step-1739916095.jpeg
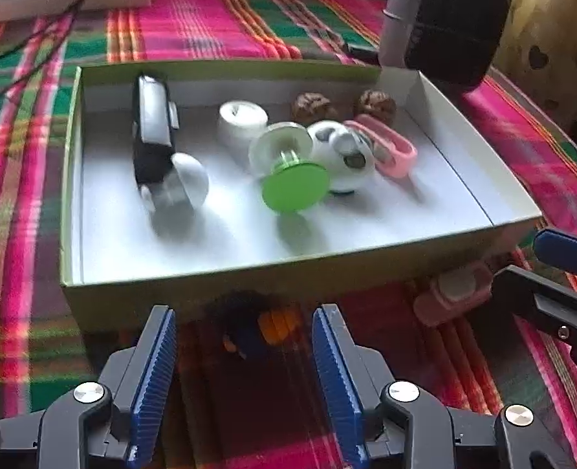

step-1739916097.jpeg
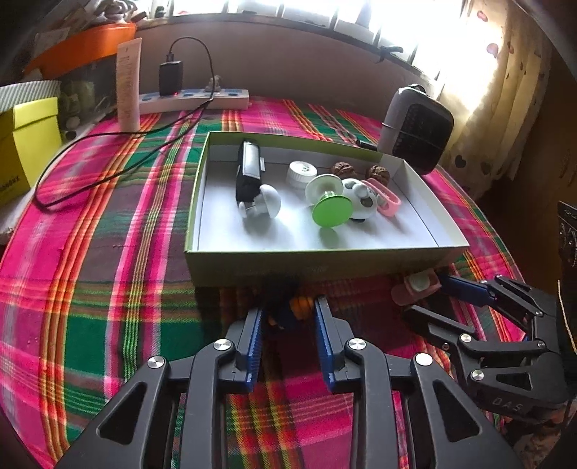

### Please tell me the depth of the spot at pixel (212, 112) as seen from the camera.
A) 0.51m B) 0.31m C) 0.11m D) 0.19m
B

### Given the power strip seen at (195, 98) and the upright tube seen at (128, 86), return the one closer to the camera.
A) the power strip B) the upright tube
B

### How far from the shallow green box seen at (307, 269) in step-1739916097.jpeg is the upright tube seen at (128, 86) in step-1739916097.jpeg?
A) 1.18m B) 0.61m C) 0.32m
C

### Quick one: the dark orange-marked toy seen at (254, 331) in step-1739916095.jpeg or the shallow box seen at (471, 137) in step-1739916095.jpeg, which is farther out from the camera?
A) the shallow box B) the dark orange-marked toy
A

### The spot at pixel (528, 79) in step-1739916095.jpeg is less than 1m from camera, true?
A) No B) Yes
B

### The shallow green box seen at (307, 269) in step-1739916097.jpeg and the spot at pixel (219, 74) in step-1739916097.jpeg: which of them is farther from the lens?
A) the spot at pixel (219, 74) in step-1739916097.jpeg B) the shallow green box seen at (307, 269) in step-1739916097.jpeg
A

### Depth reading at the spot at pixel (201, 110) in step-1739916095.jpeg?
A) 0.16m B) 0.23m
B

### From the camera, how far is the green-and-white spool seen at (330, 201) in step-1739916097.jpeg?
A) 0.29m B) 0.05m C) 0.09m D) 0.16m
D

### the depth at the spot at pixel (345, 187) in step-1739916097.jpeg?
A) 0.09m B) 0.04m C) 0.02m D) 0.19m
D

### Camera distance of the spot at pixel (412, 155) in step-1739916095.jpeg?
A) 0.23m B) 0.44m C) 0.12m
A

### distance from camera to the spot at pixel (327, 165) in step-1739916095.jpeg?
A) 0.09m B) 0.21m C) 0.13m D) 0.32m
B

